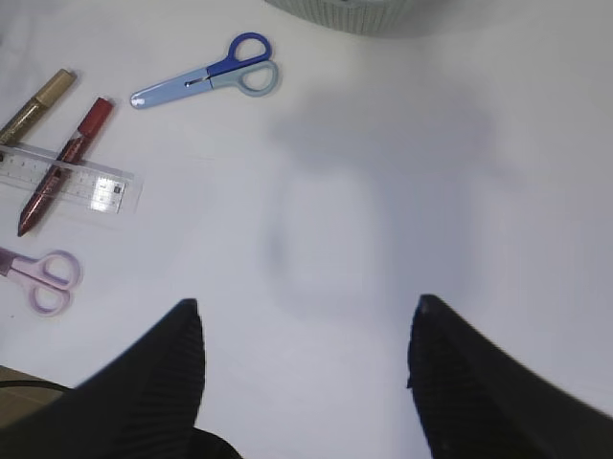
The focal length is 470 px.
How much more must the gripper move forward for its fingers to be level with the scissors at column 31, row 273? Answer: 24 cm
lateral delta fingertips to the scissors at column 31, row 273 Answer: Left 22 cm
